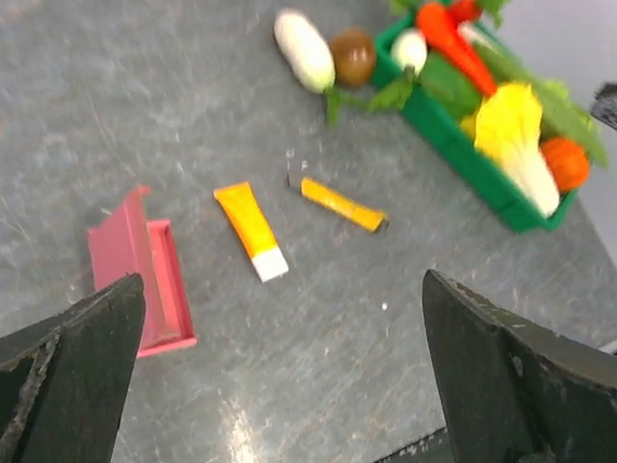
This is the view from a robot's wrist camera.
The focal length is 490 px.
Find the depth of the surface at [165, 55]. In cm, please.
60.9 centimeters

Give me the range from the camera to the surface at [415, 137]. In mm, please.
740 millimeters

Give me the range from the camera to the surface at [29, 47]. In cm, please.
53.7 centimeters

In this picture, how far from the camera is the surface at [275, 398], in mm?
509 millimeters

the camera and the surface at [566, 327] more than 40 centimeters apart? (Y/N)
Y

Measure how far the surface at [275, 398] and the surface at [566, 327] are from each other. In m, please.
0.457 meters

